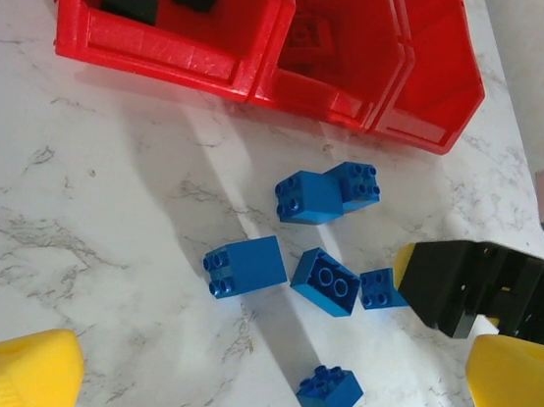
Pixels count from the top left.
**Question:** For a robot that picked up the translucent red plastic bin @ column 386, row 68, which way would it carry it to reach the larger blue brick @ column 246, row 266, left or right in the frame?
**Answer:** left

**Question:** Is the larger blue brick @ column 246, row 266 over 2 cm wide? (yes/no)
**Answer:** yes

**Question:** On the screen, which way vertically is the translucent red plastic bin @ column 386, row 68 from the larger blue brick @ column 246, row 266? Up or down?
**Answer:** up

